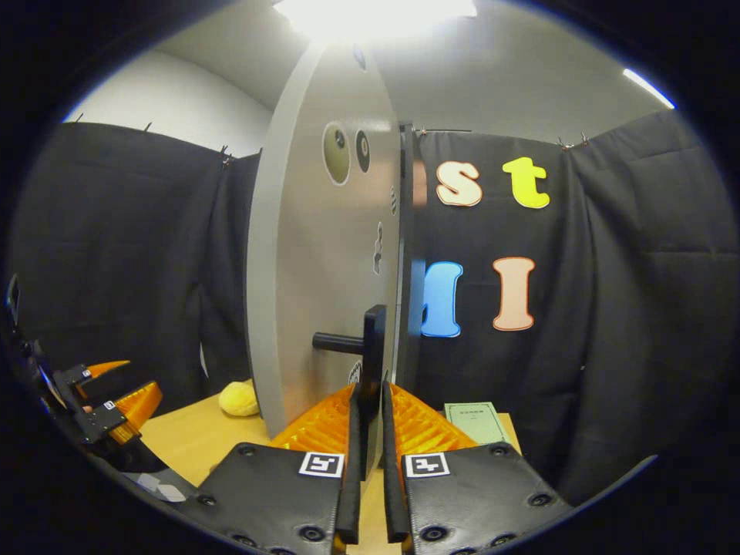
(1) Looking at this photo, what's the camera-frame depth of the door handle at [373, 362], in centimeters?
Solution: 11.5 centimeters
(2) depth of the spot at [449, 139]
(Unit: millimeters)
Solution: 890 millimeters
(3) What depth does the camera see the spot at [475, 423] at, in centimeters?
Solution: 55.4 centimeters
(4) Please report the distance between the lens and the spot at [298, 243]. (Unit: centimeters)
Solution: 10.7 centimeters
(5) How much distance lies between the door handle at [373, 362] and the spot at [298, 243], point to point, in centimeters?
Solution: 7.4 centimeters
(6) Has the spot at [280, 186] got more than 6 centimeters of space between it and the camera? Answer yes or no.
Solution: Yes
